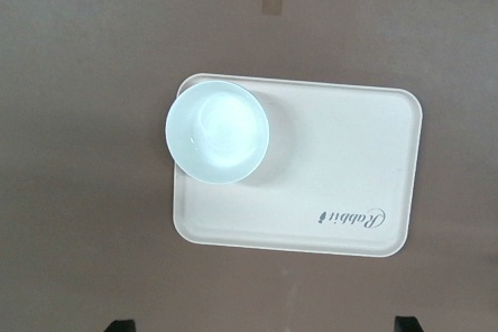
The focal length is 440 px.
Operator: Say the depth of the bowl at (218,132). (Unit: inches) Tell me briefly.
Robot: The bowl at (218,132) sits 21.3 in from the camera.
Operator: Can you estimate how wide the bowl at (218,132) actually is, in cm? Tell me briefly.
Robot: From the image, the width of the bowl at (218,132) is estimated at 11.9 cm.
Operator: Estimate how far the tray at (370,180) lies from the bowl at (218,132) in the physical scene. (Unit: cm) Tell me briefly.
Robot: The bowl at (218,132) and the tray at (370,180) sit about 20.4 cm from each other.
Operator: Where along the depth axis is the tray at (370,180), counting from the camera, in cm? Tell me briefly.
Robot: The tray at (370,180) is at a depth of 56.4 cm.
